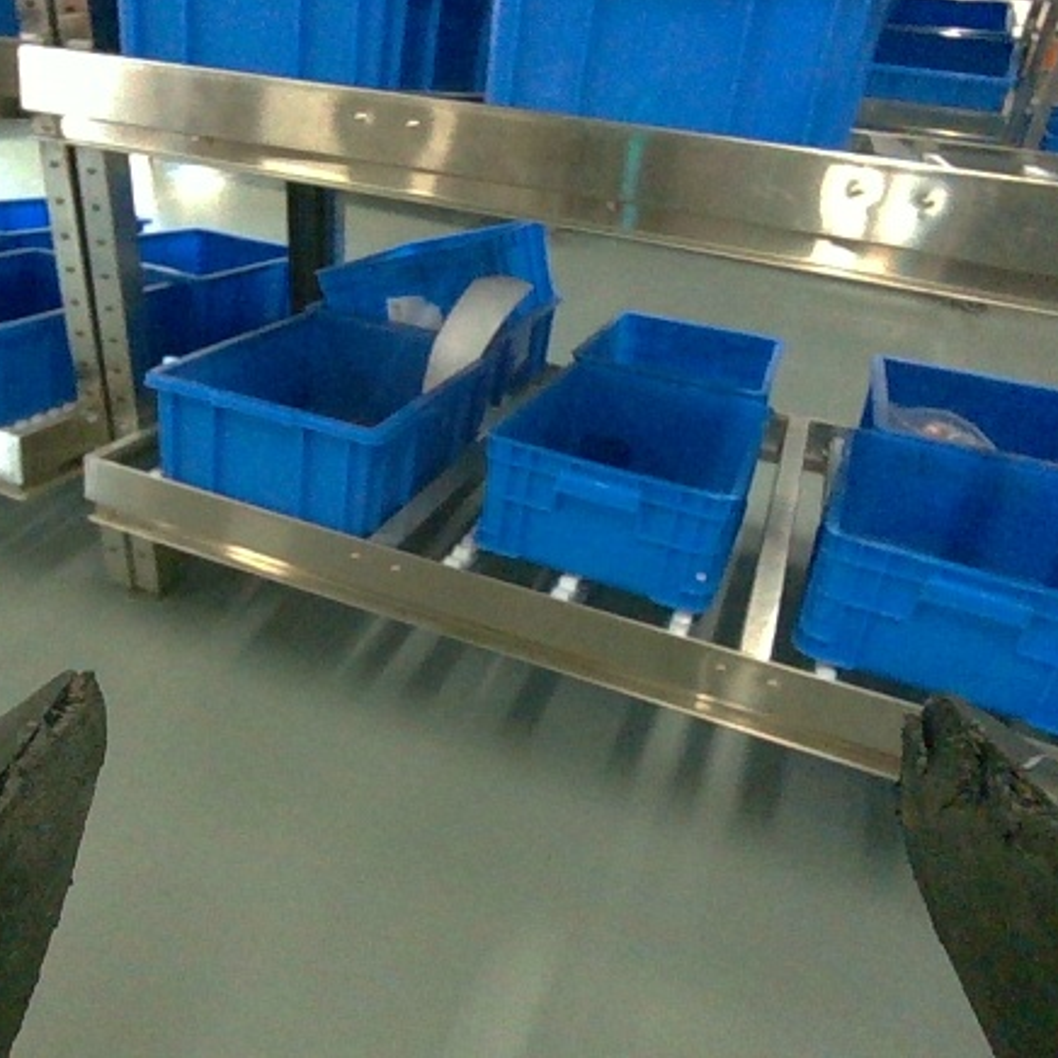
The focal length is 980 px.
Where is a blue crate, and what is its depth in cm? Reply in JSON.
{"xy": [748, 37], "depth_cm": 83.0}
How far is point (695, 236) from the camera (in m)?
0.883
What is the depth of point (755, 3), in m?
0.817
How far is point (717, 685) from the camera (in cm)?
111.3
